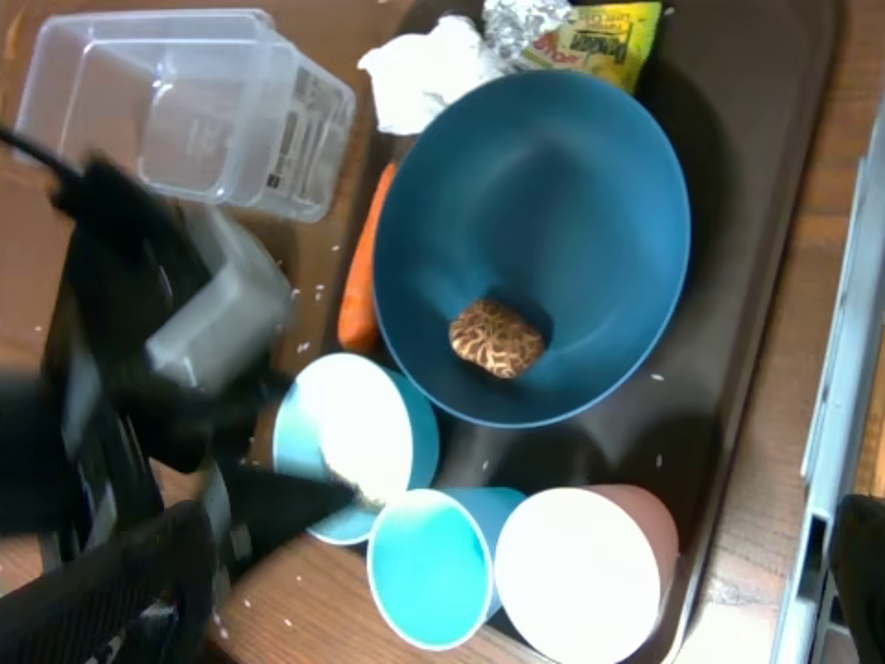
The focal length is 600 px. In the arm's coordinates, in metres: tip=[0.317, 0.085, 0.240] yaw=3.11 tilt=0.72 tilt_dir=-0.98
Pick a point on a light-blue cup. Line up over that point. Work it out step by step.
Light-blue cup: pixel (436, 532)
Where the gripper would land: (747, 452)
Offset right in the image ~ -0.161 m
Offset up in the image ~ -0.046 m
Image right, in the arm's axes = (cos(yaw), sin(yaw)) = (cos(3.11), sin(3.11)) = (-1.000, 0.032)
Image up, in the arm's axes = (-sin(yaw), cos(yaw)) = (-0.032, -1.000)
Move = offset right * image right + offset up * image up = -0.161 * (-1.000, 0.032) + (-0.046) * (-0.032, -1.000) = (0.162, 0.041) m
Goal = tip + move = (0.317, 0.085) + (0.162, 0.041) = (0.479, 0.126) m
Distance to move = sqrt(0.162**2 + 0.041**2) = 0.167 m
Lined up already (within 0.02 m)? 0.167 >= 0.02, so no
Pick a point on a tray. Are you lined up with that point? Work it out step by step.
Tray: pixel (731, 83)
Where the gripper would land: (747, 452)
Offset right in the image ~ 0.002 m
Offset up in the image ~ 0.204 m
Image right, in the arm's axes = (cos(yaw), sin(yaw)) = (cos(3.11), sin(3.11)) = (-1.000, 0.032)
Image up, in the arm's axes = (-sin(yaw), cos(yaw)) = (-0.032, -1.000)
Move = offset right * image right + offset up * image up = 0.002 * (-1.000, 0.032) + 0.204 * (-0.032, -1.000) = (-0.009, -0.204) m
Goal = tip + move = (0.317, 0.085) + (-0.009, -0.204) = (0.308, -0.119) m
Distance to move = sqrt((-0.009)**2 + (-0.204)**2) = 0.204 m
Lined up (within 0.02 m)? 0.204 >= 0.02, so no
